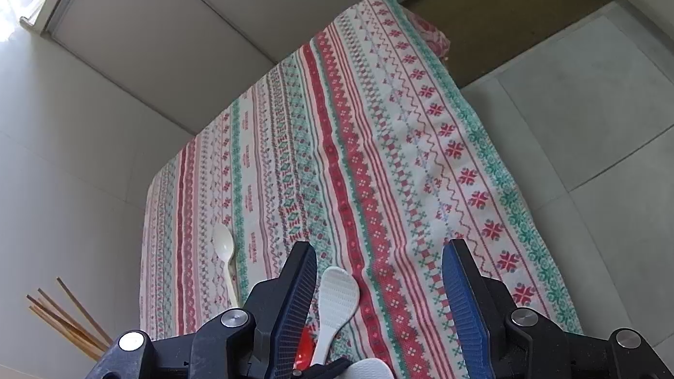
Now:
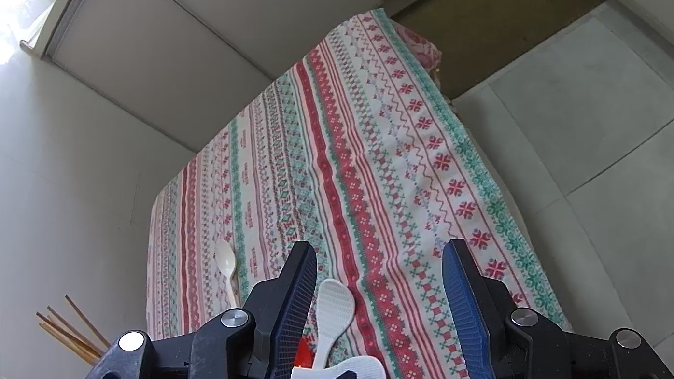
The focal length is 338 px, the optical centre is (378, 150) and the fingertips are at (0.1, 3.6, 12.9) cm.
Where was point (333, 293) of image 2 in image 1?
[337, 281]
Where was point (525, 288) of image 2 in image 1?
[537, 281]
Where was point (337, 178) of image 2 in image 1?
[344, 163]
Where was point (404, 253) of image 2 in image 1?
[413, 242]
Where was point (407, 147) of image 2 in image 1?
[417, 134]
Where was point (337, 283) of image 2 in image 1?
[341, 271]
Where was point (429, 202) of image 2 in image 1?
[440, 190]
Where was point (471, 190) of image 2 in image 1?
[484, 179]
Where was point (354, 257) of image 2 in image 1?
[359, 244]
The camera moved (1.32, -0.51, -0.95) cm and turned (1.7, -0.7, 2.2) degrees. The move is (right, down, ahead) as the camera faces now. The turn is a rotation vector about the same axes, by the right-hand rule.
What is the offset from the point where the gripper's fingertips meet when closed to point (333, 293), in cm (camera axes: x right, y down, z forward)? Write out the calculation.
Match in image 1: (337, 281)
Lens distortion: too large to triangulate
Depth by eye ≈ 29.3 cm
Right of the camera ≈ -4.1 cm
Down from the camera ≈ 13.3 cm
From the fingertips = (right, down, depth) − fingertips = (-4.1, 13.3, 29.3) − (0.1, 3.6, 12.9) = (-4.2, 9.7, 16.4) cm
Would closing now pinch that exact spot? no
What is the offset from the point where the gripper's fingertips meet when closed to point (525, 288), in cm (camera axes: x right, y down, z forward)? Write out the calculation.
Match in image 1: (537, 281)
Lens distortion: too large to triangulate
Depth by eye ≈ 21.9 cm
Right of the camera ≈ 10.9 cm
Down from the camera ≈ 10.3 cm
From the fingertips = (right, down, depth) − fingertips = (10.9, 10.3, 21.9) − (0.1, 3.6, 12.9) = (10.8, 6.7, 9.0) cm
Would closing now pinch that exact spot? no
